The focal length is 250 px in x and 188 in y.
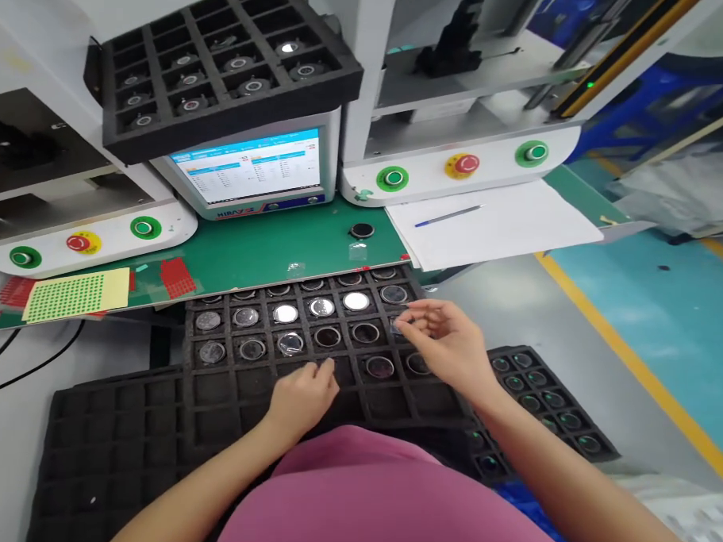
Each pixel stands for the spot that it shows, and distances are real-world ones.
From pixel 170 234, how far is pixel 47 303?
316mm

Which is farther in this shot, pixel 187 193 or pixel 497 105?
pixel 497 105

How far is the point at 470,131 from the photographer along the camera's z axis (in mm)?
529

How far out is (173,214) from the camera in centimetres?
40.5

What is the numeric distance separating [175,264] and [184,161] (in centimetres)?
25.7

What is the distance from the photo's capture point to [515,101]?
553mm

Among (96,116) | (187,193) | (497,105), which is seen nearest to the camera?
(96,116)

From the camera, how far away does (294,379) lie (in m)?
0.307

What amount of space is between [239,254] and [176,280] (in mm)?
140

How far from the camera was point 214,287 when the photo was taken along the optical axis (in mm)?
420

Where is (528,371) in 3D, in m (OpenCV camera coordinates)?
(0.493, 0.416, 0.982)

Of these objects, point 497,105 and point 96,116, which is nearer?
point 96,116

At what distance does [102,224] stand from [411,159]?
0.598m

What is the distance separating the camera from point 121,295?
1.269ft

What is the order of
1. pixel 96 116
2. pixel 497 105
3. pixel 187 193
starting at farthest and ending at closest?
pixel 497 105
pixel 187 193
pixel 96 116

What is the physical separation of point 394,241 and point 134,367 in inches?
37.88

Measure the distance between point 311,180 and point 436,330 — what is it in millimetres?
370

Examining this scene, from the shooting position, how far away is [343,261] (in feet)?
1.564

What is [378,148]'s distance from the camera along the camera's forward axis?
485 millimetres

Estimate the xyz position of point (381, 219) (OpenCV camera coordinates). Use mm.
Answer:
(34, -136, 530)

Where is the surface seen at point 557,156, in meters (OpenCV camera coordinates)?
(0.334, -0.273, 0.574)

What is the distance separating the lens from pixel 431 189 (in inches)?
20.80
